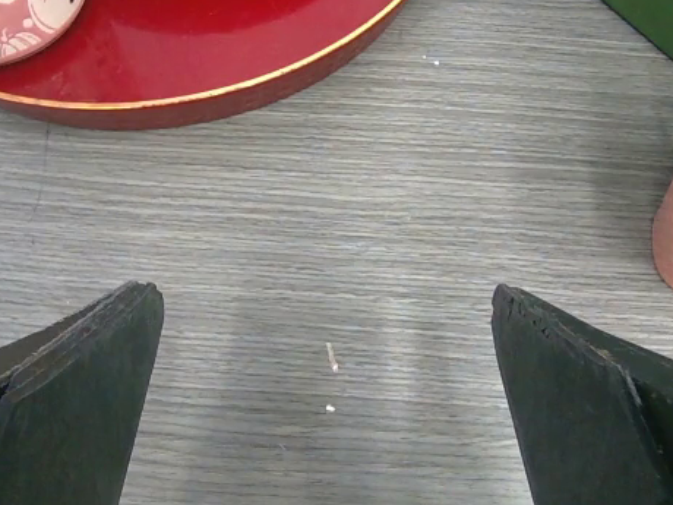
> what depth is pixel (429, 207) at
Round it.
It's about 0.23m away.
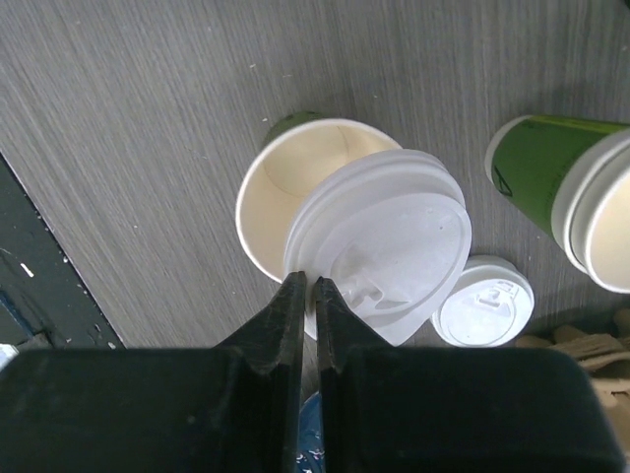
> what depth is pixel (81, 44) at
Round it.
It's about 0.23m away.
